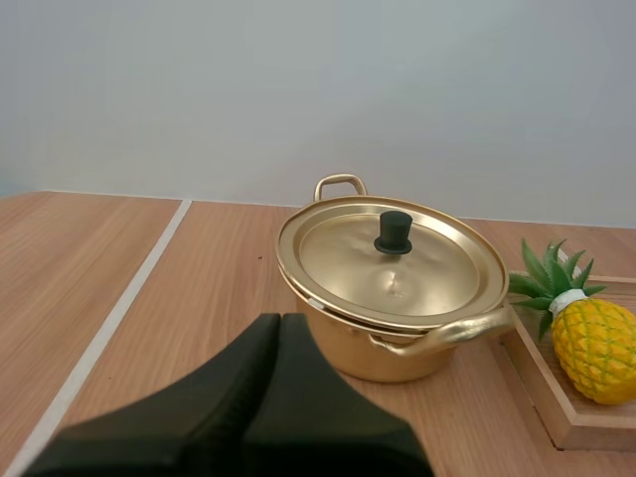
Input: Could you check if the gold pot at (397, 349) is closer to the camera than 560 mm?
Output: yes
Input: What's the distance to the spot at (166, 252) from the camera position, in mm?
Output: Looks like 392 mm.
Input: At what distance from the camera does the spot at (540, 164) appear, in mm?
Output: The spot at (540, 164) sits about 469 mm away.
